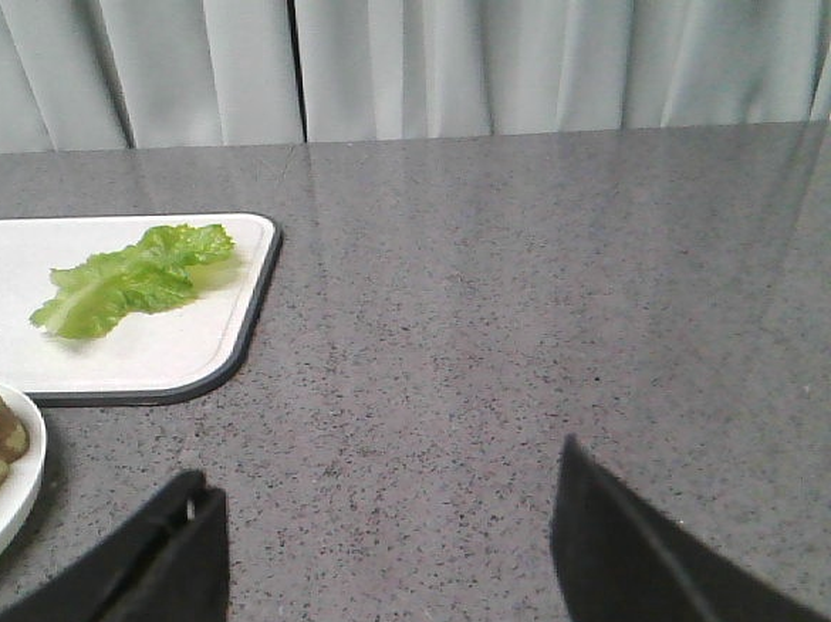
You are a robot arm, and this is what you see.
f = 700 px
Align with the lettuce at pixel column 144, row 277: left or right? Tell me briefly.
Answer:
Should be left.
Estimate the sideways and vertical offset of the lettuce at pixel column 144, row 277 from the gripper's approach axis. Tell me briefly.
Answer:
Shift 169 mm left and 74 mm down.
